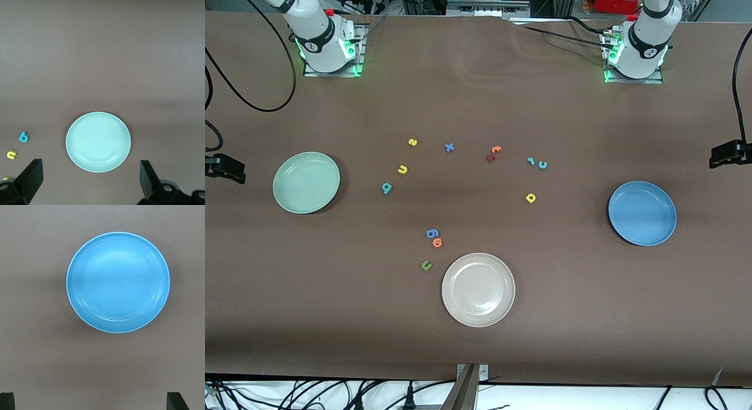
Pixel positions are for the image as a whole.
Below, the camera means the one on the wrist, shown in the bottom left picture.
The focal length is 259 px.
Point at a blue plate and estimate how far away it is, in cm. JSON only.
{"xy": [117, 283], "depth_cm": 51.2}
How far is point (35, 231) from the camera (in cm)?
48.4
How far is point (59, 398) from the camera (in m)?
0.59
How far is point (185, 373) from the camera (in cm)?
57.9
